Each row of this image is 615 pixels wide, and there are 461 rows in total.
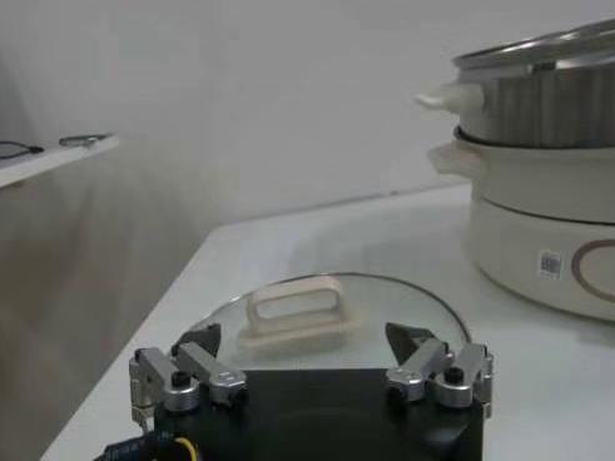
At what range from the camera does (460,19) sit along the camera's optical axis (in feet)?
2.145

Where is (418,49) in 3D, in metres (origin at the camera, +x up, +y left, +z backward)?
(0.291, -0.178, -0.673)

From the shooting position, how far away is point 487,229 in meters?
0.406

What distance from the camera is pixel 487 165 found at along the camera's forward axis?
0.374 meters

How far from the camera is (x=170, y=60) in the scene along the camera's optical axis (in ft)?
2.308

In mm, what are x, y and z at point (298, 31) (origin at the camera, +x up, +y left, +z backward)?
(325, 16, -676)

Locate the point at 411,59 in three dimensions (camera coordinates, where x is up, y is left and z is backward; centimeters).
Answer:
(27.7, -16.7, -67.9)

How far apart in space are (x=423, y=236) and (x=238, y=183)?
0.367 metres

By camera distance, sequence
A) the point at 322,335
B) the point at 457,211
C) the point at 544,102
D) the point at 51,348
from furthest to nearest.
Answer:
the point at 51,348 > the point at 457,211 > the point at 322,335 > the point at 544,102

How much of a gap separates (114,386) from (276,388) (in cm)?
28.4

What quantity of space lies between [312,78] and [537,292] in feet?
1.624

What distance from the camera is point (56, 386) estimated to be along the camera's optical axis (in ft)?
3.251

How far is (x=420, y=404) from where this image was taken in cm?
15.3

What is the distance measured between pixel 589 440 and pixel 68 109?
86.5 centimetres

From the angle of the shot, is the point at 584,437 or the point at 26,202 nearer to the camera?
the point at 584,437

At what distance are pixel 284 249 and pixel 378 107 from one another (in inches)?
11.76

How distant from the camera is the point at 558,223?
1.092ft

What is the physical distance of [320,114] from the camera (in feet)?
2.361

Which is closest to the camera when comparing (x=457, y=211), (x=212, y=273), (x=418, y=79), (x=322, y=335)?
(x=322, y=335)

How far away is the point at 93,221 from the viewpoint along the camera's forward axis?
82.2cm

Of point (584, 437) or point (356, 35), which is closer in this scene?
point (584, 437)

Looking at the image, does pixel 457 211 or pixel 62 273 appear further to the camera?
pixel 62 273

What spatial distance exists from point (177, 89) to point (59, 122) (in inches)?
9.73
